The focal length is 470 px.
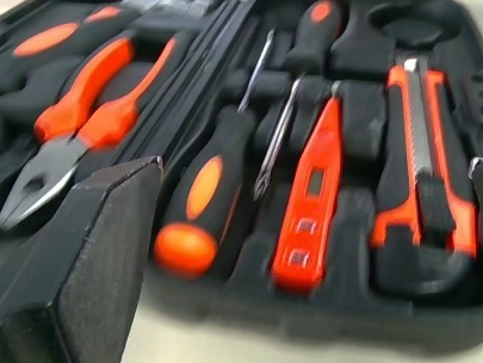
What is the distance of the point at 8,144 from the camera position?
0.743 ft

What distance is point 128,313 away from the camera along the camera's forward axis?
0.276ft

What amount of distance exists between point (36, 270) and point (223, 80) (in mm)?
193

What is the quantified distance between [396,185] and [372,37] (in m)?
0.12

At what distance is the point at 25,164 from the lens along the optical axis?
210 millimetres

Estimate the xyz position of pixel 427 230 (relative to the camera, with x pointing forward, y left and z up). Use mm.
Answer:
(167, -67, -18)

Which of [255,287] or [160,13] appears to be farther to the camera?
[160,13]

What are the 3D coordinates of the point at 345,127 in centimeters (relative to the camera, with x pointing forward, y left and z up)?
(21.2, -4.7, 2.5)

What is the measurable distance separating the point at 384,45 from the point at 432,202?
0.12 m

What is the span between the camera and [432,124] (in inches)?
8.24

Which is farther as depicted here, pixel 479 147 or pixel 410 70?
pixel 410 70

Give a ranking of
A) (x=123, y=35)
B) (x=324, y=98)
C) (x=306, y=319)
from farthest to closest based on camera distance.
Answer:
(x=123, y=35) > (x=324, y=98) > (x=306, y=319)

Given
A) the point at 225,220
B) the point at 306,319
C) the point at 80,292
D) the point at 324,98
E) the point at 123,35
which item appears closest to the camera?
the point at 80,292

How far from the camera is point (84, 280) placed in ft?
0.22

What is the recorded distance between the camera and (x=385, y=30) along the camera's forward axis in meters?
0.28

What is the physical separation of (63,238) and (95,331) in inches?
0.56

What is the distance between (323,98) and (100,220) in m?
0.18

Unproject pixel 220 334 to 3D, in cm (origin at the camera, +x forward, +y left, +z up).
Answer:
(17.2, 0.7, -5.4)

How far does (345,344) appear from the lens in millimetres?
165

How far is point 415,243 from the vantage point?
16.4 cm

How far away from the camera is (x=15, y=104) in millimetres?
239

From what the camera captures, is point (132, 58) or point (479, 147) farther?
point (132, 58)

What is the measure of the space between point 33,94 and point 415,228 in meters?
0.19
